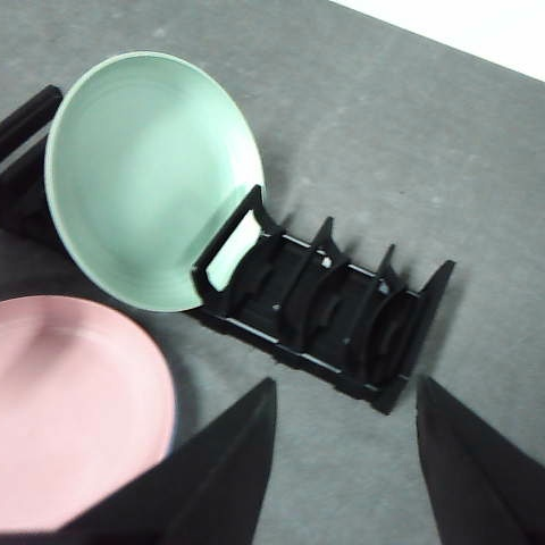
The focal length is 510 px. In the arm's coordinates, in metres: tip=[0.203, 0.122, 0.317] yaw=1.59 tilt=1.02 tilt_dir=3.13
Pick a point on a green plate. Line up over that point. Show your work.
Green plate: at (152, 159)
Going straight down, the gripper lands: below the image
Error right in the image ≈ -0.146 m
Error up in the image ≈ 0.269 m
Image right, in the arm's axes = (cos(yaw), sin(yaw)) = (cos(1.59), sin(1.59)) = (-0.019, 1.000)
Image up, in the arm's axes = (-sin(yaw), cos(yaw)) = (-1.000, -0.019)
Move = error right × image right + error up × image up = -0.146 × (-0.019, 1.000) + 0.269 × (-1.000, -0.019) = (-0.266, -0.151) m
New position = tip + move = (0.203, 0.122) + (-0.266, -0.151) = (-0.063, -0.029) m
Distance to move = √((-0.266)² + (-0.151)²) = 0.306 m
Lined up before the move (within 0.02 m)? 0.306 ≥ 0.02, so no
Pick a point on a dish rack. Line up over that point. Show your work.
Dish rack: at (332, 301)
Going straight down, the gripper lands: below the image
Error right in the image ≈ 0.006 m
Error up in the image ≈ 0.206 m
Image right, in the arm's axes = (cos(yaw), sin(yaw)) = (cos(1.59), sin(1.59)) = (-0.019, 1.000)
Image up, in the arm's axes = (-sin(yaw), cos(yaw)) = (-1.000, -0.019)
Move = error right × image right + error up × image up = 0.006 × (-0.019, 1.000) + 0.206 × (-1.000, -0.019) = (-0.206, 0.002) m
New position = tip + move = (0.203, 0.122) + (-0.206, 0.002) = (-0.003, 0.124) m
Distance to move = √((-0.206)² + 0.002²) = 0.206 m
Lined up before the move (within 0.02 m)? 0.206 ≥ 0.02, so no
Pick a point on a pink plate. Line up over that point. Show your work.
Pink plate: at (75, 392)
Going straight down, the gripper lands: below the image
Error right in the image ≈ -0.190 m
Error up in the image ≈ 0.112 m
Image right, in the arm's axes = (cos(yaw), sin(yaw)) = (cos(1.59), sin(1.59)) = (-0.019, 1.000)
Image up, in the arm's axes = (-sin(yaw), cos(yaw)) = (-1.000, -0.019)
Move = error right × image right + error up × image up = -0.190 × (-0.019, 1.000) + 0.112 × (-1.000, -0.019) = (-0.108, -0.192) m
New position = tip + move = (0.203, 0.122) + (-0.108, -0.192) = (0.095, -0.070) m
Distance to move = √((-0.108)² + (-0.192)²) = 0.220 m
Lined up before the move (within 0.02 m)? 0.220 ≥ 0.02, so no
